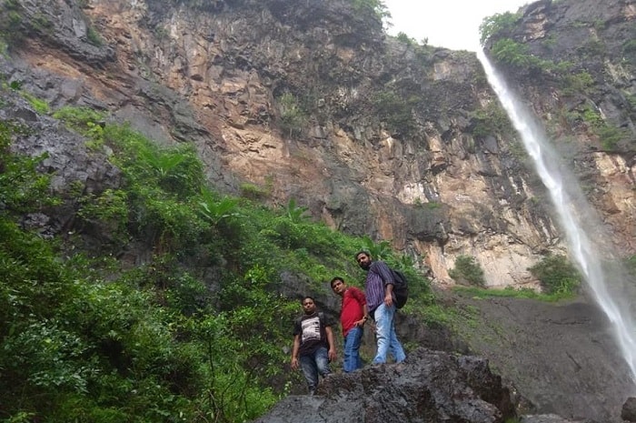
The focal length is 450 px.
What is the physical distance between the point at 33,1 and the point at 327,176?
36.1 ft

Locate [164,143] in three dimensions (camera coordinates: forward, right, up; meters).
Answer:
(13.11, -4.45, 1.98)

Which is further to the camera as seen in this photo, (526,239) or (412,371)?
(526,239)

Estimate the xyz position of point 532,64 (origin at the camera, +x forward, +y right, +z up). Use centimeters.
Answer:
(2344, 1117, 765)

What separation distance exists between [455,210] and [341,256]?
833 centimetres

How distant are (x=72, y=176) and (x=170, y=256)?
6.82 feet

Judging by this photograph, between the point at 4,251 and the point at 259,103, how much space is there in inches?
592

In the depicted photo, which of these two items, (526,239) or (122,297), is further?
(526,239)

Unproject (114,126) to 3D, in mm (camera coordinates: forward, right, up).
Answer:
(10836, -4879, 2030)

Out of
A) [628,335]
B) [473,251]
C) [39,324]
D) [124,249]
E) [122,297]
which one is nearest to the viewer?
[39,324]

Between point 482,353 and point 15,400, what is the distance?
10.1 m

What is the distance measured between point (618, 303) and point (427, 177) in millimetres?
8321

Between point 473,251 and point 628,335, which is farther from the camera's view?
point 473,251

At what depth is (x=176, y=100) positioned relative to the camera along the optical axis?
15648 millimetres

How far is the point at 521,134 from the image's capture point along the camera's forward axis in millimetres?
21734

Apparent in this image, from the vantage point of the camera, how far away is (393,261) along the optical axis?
13117 mm

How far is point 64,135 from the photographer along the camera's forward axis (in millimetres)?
8383

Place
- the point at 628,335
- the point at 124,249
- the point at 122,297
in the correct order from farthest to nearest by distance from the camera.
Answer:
1. the point at 628,335
2. the point at 124,249
3. the point at 122,297

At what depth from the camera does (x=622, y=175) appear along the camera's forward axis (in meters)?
19.3

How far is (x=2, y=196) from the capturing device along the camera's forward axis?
173 inches

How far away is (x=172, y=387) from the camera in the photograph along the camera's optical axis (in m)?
3.73

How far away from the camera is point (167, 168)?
9867 millimetres

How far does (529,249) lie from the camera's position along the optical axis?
17.7 meters
